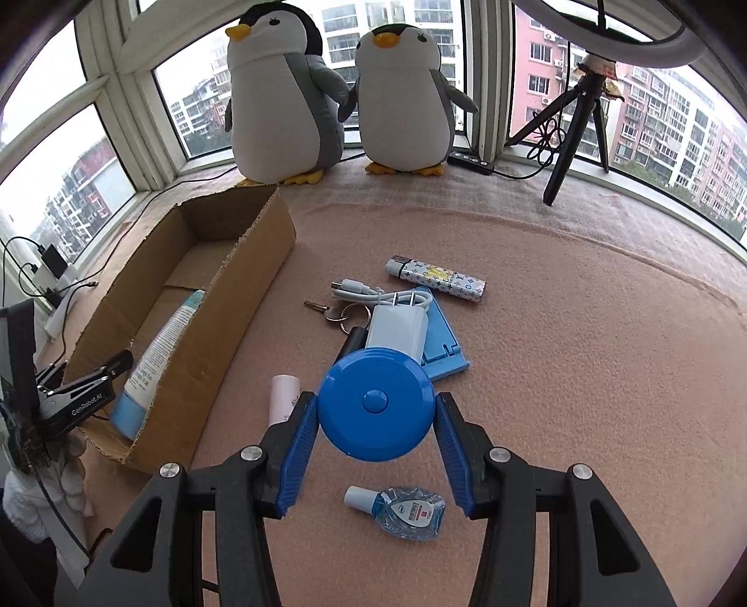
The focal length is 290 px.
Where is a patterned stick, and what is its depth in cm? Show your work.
Pixel: (437, 280)
Endpoints: (386, 262), (483, 293)
Span in the image = √((483 − 386)² + (293 − 262)²) = 102 px
Actual span ≈ 8.2 cm
Distance from the camera = focal length × actual span / span in the image = 290 × 8.2 / 102 = 23.3 cm
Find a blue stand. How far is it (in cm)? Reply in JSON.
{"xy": [441, 346], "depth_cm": 19.4}
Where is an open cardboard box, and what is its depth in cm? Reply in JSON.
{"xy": [243, 290], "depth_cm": 20.4}
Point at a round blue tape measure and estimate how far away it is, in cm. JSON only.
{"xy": [376, 406], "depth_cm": 10.4}
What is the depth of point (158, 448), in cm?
12.7
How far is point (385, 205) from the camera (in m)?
0.301
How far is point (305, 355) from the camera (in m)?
0.206
